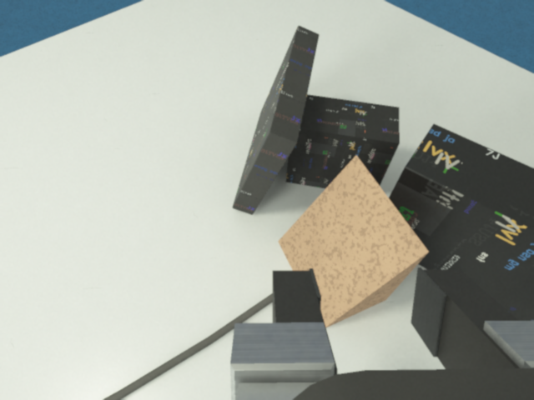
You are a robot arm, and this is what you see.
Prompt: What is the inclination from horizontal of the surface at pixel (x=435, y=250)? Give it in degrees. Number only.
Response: 90

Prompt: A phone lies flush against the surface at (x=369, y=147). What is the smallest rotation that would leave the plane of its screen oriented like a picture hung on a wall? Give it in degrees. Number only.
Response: 0

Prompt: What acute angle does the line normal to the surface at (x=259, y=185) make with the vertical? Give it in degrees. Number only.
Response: 90

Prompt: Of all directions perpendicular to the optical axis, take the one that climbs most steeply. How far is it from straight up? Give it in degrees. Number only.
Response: 56

